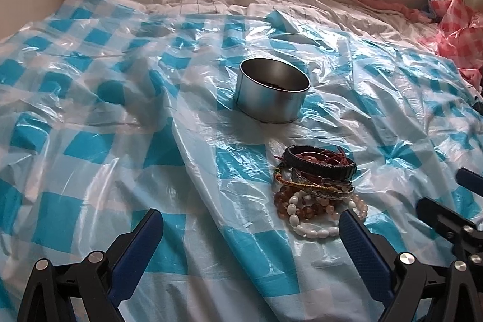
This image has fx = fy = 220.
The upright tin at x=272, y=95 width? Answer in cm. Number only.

9.0

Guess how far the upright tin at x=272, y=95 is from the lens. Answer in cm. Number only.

25.6

